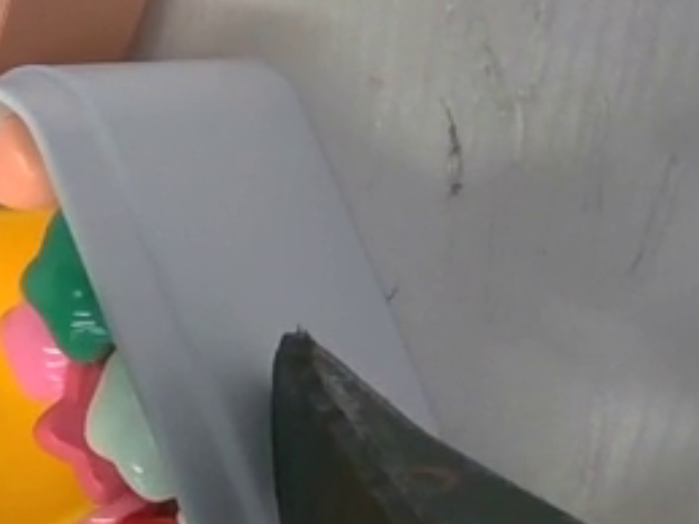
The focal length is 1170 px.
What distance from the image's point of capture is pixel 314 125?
0.191 meters

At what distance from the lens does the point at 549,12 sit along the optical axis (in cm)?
17.2

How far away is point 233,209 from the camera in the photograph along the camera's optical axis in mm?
171

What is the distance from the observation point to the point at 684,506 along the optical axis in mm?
176

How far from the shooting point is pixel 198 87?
174 mm

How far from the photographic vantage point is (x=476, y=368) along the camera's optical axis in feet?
0.610

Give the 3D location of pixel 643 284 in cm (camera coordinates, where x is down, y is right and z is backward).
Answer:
(0.3, 3.9, -17.3)

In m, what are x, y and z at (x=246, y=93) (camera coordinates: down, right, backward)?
(-0.026, -0.016, -0.182)

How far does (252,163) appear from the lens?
0.581ft

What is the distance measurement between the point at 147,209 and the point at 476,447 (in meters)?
0.066

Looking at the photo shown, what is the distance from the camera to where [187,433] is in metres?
0.149

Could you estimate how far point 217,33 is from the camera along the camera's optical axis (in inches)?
7.74

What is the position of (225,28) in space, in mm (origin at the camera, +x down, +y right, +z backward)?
(-39, -21, -196)
